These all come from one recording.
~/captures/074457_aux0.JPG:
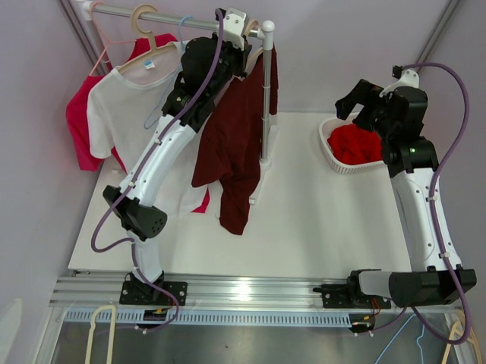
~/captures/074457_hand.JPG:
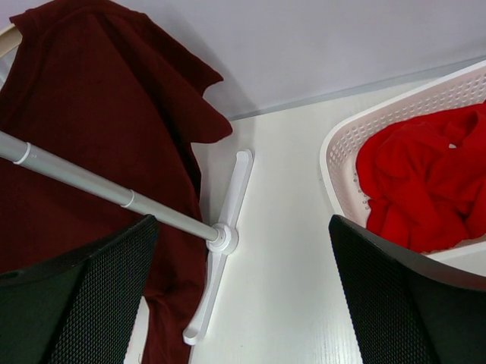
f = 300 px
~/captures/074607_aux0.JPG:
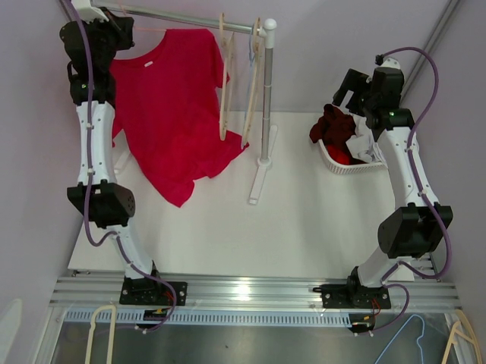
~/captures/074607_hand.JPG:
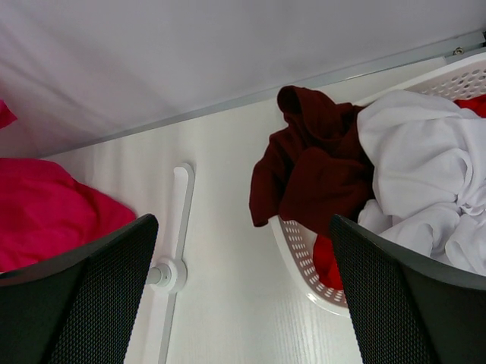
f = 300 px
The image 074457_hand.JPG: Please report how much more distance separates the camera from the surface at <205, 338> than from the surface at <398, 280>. 43.7 cm
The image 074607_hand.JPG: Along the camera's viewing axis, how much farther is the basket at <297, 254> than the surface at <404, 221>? 11.1 cm
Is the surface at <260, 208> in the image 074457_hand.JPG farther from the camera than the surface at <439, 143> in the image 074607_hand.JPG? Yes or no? Yes
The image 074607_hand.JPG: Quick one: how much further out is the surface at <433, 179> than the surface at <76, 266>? 18.1 cm
